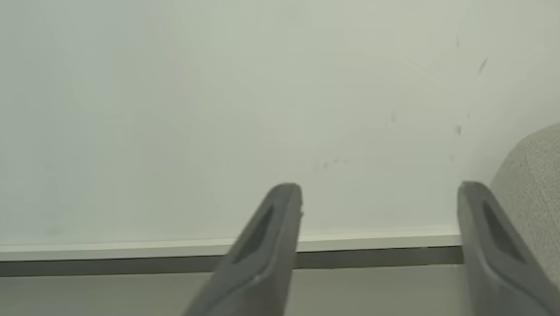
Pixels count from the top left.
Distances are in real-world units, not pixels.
Prompt: I'd like to know the distance between point (34, 155) and point (44, 175). A rough figure will do.
Response: 37 mm

Prompt: At what distance from the camera does point (44, 175) appear? A rough figure will do.
Response: 822 mm

Prompt: From this vantage point, how far off is point (480, 119)? A rough figure will do.
Response: 592 mm

